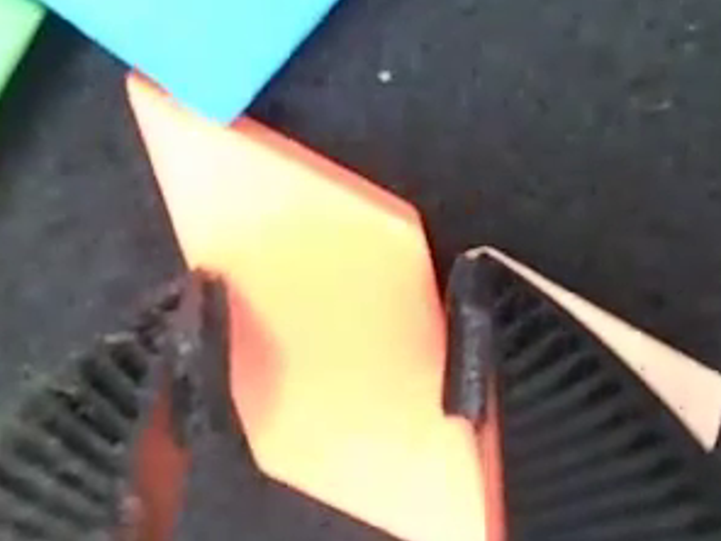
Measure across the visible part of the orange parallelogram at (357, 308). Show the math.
True size ~ 2.4 cm
Edge pixels: (229, 352), (437, 281)
Size in pixels = sqrt((437 - 229)**2 + (352 - 281)**2) = 220 px
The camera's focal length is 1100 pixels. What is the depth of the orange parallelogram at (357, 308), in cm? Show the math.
Distance = focal length * true size / size in pixels = 1100 * 2.4 / 220 = 12.0 cm
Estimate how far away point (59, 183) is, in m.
0.119
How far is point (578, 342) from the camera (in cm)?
11.2
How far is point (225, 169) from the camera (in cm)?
11.6
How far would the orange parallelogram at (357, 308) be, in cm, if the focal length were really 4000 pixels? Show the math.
Distance = focal length * true size / size in pixels = 4000 * 2.4 / 220 = 43.6 cm
